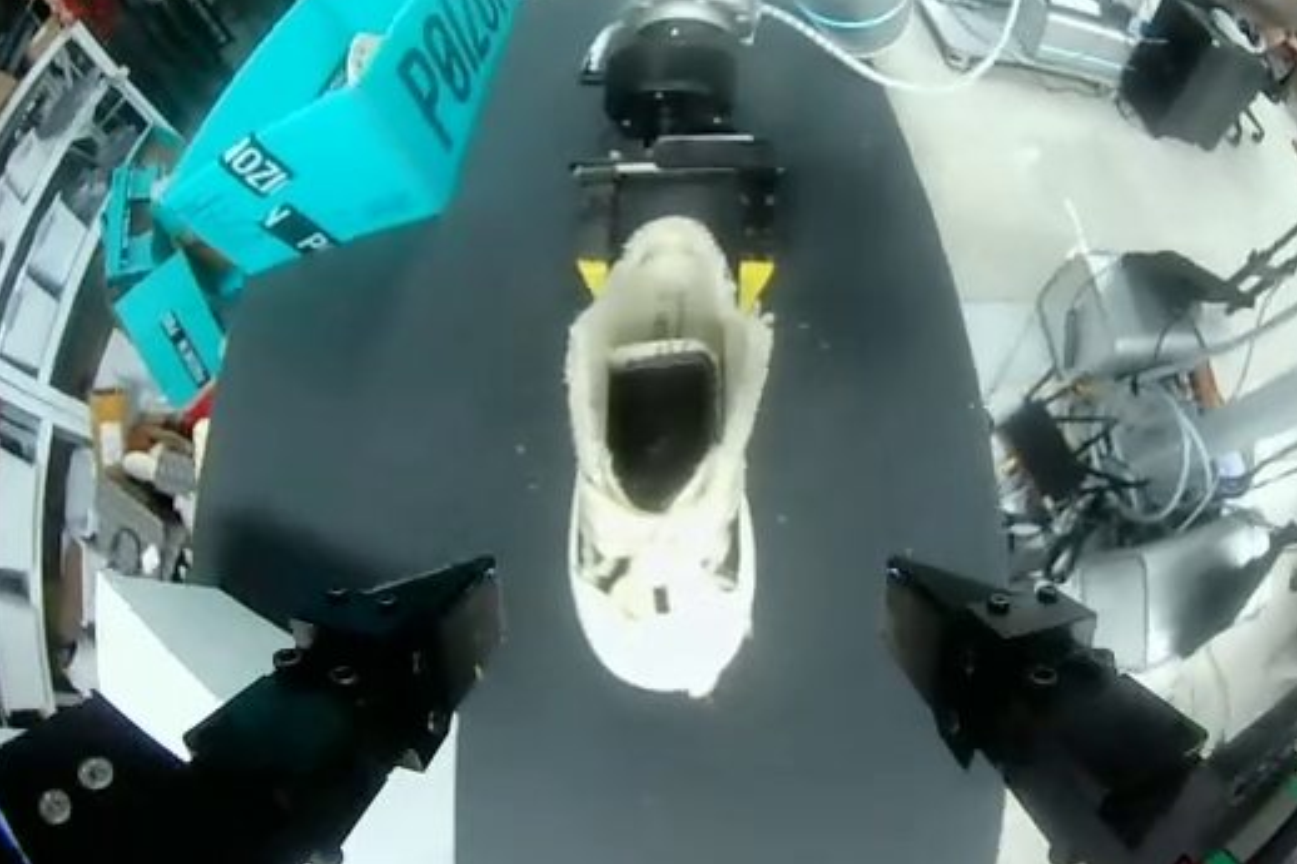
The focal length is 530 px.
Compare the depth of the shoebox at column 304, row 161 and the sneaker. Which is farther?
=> the shoebox
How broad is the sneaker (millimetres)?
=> 71 mm
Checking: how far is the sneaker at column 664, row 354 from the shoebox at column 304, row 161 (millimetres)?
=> 338 mm
